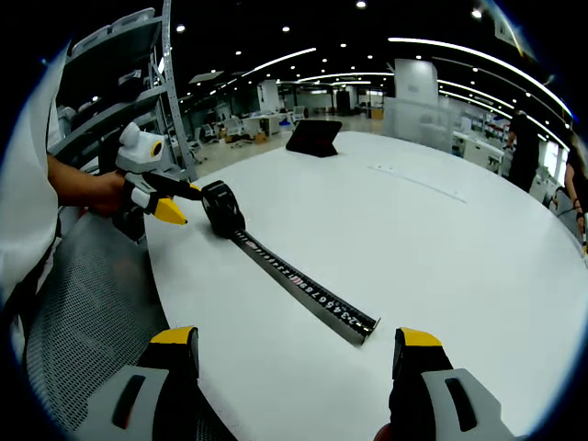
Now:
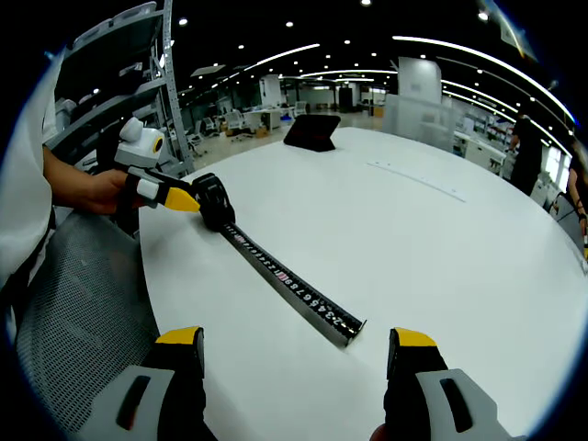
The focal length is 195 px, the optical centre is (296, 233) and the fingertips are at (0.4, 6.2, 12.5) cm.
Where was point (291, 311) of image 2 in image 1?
[305, 313]
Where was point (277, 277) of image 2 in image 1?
[291, 281]
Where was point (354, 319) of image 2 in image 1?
[368, 318]
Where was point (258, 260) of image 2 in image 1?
[271, 265]
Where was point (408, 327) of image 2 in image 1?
[413, 327]
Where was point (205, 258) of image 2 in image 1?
[215, 263]
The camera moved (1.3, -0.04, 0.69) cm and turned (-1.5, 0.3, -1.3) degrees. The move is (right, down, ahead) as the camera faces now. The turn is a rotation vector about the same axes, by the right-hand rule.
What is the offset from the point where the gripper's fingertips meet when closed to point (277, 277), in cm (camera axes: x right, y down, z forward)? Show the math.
In image 1: (291, 281)
Lens distortion: small
Without the rotation = (291, 281) rotated by (1.5, -0.3, 1.3) degrees = (289, 275)
Shift in x = 289 − 277 = 12 px
Pixels from centre = 289 − 296 = -7 px
Depth = (focal length × move right − pixels from centre × move ahead) ÷ shift = (195 × 1.3 − (-7) × 0.69) ÷ 12 = (253.5 − (-4.83)) ÷ 12 = 258.33 ÷ 12 = 21.5 cm
Right of the camera ≈ -2.3 cm
Down from the camera ≈ 4.9 cm
Offset = (right, down, depth) − fingertips = (-2.3, 4.9, 21.5) − (0.4, 6.2, 12.5) = (-2.7, -1.3, 9.0) cm
Between the fingers? no
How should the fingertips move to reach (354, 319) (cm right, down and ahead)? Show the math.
In image 1: (368, 318)
Lens distortion: too large to triangulate
Depth ≈ 16.1 cm
Right of the camera ≈ 5.3 cm
Down from the camera ≈ 7.9 cm
Offset = (right, down, depth) − fingertips = (5.3, 7.9, 16.1) − (0.4, 6.2, 12.5) = (4.9, 1.7, 3.6) cm
Between the fingers? no
